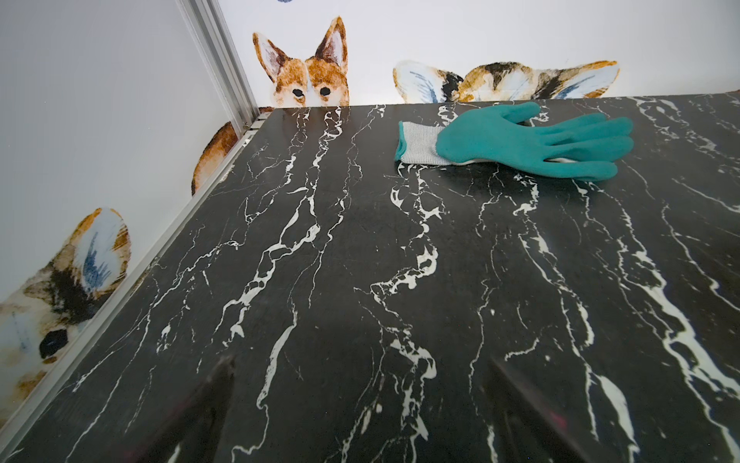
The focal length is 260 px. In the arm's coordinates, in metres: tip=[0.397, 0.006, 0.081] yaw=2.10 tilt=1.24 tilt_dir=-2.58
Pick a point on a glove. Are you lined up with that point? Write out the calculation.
Glove: at (486, 136)
Going straight down, the gripper lands at: (374, 416)
Error right in the picture ~ 0.124 m
Error up in the picture ~ 0.217 m
Picture right, in the arm's axes = (cos(yaw), sin(yaw)) = (cos(2.10), sin(2.10)) = (-0.505, 0.863)
Picture up, in the arm's axes = (-sin(yaw), cos(yaw)) = (-0.863, -0.505)
Move = error right * picture right + error up * picture up = 0.124 * (-0.505, 0.863) + 0.217 * (-0.863, -0.505) = (-0.250, -0.003) m
New position = tip + move = (0.397, 0.006) + (-0.250, -0.003) = (0.147, 0.003) m
Distance to move = sqrt((-0.250)**2 + (-0.003)**2) = 0.250 m
Lined up (within 0.02 m)? 0.250 >= 0.02, so no
